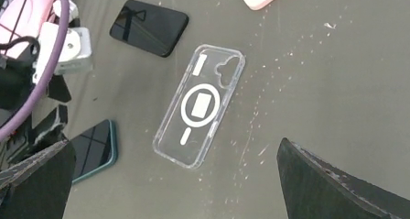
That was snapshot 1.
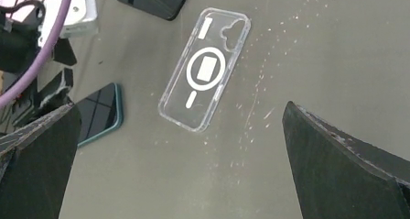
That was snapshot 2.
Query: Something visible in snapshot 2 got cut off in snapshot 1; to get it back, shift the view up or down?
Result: down
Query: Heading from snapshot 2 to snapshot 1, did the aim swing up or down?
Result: up
